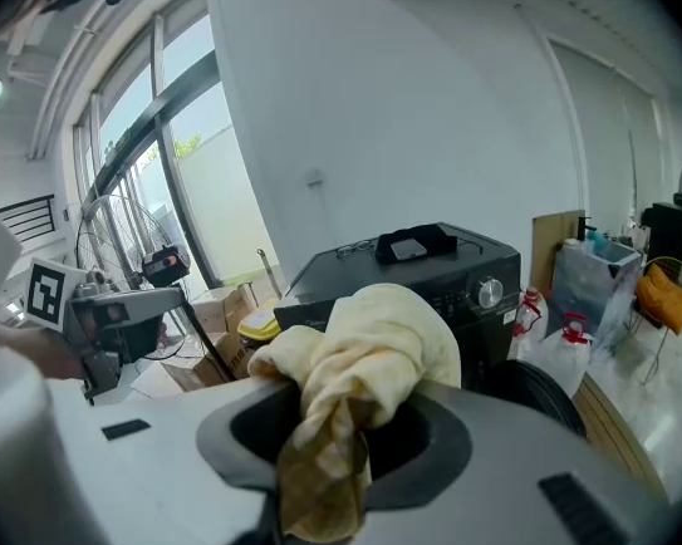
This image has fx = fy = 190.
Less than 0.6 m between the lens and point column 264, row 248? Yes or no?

No

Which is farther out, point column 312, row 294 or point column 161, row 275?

point column 161, row 275

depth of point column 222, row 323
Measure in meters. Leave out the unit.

1.159

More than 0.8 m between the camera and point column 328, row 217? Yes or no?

Yes

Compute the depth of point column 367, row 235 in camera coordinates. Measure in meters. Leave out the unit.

1.077

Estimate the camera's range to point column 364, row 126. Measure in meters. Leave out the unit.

0.862

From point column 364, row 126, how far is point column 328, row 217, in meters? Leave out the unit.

0.547

